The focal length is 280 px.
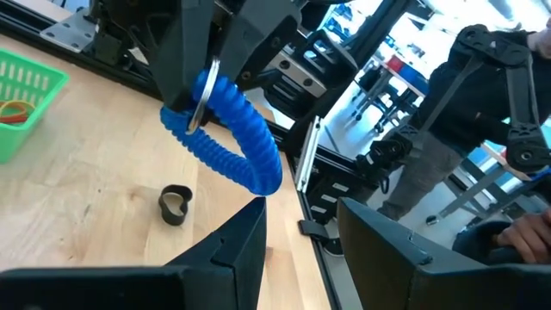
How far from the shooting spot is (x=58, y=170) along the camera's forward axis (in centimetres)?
28.1

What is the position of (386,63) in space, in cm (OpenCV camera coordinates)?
(169.4, -147.7, 433.8)

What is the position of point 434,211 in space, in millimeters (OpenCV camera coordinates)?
(1846, 633, 3263)

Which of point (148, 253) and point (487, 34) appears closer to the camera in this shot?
point (148, 253)

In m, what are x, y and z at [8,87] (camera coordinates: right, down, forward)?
(-0.289, -0.075, 0.296)

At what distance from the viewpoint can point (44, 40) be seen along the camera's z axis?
1.289 feet

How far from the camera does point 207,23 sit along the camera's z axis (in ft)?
0.332

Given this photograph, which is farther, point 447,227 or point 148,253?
point 447,227

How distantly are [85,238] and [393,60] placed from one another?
4.705 meters

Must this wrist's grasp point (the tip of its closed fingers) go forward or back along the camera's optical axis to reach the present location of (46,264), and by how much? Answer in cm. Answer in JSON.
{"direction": "forward", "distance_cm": 10.8}

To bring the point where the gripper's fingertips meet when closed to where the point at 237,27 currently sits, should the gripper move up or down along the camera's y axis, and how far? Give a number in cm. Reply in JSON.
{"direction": "up", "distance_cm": 7.3}

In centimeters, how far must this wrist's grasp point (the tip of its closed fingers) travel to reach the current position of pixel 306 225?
33.9

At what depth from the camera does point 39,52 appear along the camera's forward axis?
39.2 cm

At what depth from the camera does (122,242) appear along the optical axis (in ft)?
0.868

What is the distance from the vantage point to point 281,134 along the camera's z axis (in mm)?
613

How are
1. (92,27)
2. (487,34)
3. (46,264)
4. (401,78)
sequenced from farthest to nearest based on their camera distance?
(401,78)
(487,34)
(92,27)
(46,264)

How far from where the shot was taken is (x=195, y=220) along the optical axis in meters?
0.333

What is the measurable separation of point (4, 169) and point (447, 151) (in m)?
0.732

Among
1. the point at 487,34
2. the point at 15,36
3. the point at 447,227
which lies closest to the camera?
the point at 15,36

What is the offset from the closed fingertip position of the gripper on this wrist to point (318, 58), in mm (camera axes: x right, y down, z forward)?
(16, -82, 68)

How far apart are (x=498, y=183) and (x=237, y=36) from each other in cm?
371.4

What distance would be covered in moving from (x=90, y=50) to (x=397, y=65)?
4.393 meters

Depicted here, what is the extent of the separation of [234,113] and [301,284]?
1.063 ft

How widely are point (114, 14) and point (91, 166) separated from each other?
23.9cm

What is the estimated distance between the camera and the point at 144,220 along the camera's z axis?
294 mm

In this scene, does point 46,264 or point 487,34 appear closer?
point 46,264

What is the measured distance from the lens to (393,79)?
403.9cm
